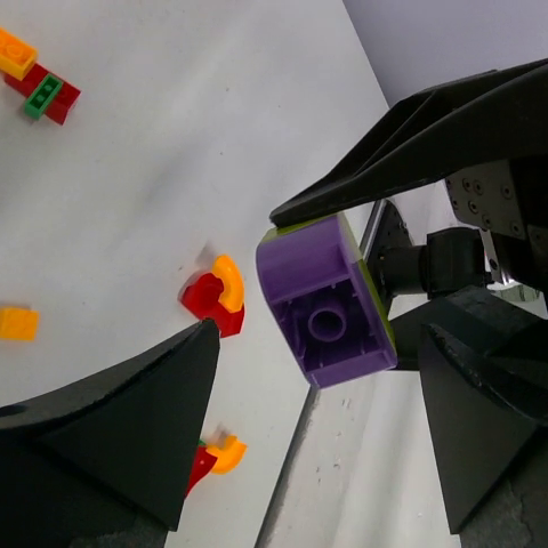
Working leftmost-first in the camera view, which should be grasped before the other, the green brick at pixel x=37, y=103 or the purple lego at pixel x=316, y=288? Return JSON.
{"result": "the green brick"}

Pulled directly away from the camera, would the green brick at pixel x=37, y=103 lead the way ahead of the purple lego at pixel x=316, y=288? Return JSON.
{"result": "yes"}

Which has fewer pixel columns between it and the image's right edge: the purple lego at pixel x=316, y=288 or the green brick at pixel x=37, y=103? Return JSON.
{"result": "the purple lego"}

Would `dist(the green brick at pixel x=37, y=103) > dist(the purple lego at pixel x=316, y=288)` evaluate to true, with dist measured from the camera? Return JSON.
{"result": "yes"}

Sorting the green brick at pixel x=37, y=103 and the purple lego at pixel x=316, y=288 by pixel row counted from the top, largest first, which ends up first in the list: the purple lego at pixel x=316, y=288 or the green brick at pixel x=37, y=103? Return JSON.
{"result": "the purple lego"}

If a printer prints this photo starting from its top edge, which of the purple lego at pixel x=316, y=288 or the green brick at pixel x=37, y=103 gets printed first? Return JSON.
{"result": "the green brick"}

